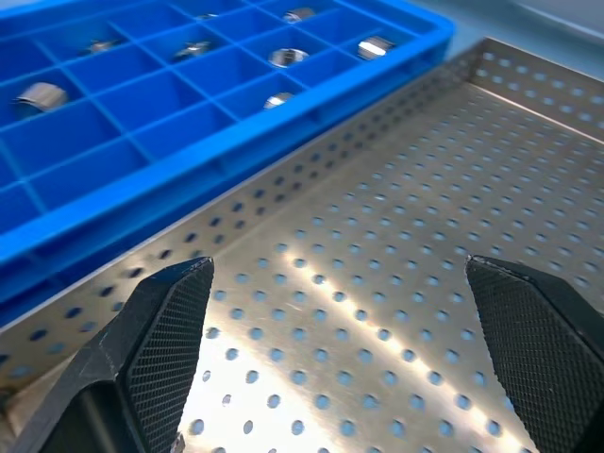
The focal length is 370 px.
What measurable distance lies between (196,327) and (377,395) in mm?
133

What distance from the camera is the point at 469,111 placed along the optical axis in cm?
34.6

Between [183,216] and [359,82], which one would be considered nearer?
[183,216]

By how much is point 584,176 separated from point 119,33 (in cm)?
42.7

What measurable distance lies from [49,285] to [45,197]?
0.058m

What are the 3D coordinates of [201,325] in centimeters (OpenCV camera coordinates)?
(-2.3, 2.5, 9.4)

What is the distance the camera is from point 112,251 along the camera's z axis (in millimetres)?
185

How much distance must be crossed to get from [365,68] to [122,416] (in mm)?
267

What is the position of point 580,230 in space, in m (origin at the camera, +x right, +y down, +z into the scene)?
(0.207, 0.005, 0.265)

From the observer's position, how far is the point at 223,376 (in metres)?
0.186

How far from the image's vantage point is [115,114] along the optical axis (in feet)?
0.864

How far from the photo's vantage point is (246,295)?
0.213m

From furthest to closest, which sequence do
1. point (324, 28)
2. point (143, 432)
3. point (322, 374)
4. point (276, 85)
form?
point (324, 28)
point (276, 85)
point (322, 374)
point (143, 432)

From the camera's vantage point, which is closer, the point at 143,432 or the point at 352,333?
the point at 143,432

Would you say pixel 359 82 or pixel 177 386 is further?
pixel 359 82

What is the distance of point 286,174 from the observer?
9.13 inches

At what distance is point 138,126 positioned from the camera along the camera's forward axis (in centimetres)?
28.1

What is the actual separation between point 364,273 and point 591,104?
0.270 meters

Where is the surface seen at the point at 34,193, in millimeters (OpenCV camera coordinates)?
(-137, -16, 196)

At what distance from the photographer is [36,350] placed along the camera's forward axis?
0.169 m

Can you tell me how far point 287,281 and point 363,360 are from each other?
6.1 cm

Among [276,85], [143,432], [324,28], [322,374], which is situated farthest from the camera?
[324,28]

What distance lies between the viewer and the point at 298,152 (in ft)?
0.746
